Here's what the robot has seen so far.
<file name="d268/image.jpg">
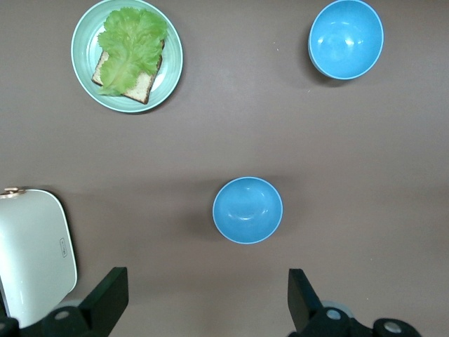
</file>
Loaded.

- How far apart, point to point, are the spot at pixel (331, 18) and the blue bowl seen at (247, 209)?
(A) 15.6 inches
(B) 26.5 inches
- A
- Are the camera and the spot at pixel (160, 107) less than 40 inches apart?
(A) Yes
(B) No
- A
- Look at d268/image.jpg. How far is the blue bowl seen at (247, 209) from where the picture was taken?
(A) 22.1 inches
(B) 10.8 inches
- A
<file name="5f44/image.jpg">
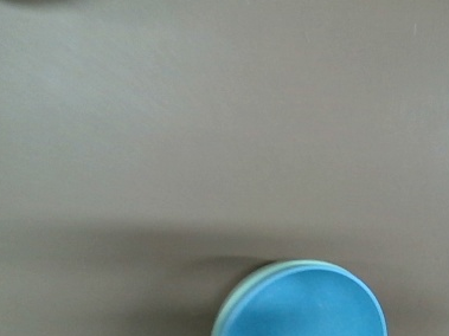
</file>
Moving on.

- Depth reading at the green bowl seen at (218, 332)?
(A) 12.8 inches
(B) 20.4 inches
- A
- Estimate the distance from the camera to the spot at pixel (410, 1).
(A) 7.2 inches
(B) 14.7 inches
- B
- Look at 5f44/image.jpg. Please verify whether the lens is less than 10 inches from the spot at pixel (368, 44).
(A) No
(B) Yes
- A
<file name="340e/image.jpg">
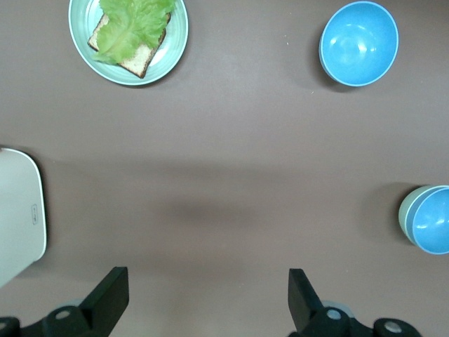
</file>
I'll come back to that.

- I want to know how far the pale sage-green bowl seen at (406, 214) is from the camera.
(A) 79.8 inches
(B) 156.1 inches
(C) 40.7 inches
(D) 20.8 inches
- D
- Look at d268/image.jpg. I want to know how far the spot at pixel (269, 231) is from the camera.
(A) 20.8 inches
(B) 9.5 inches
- A
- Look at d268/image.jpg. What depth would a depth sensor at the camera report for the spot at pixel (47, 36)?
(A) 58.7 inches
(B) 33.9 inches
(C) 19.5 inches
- C
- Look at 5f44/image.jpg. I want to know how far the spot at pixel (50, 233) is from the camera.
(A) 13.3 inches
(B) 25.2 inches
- A
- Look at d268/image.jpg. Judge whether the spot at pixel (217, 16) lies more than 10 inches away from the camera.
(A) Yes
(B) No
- A
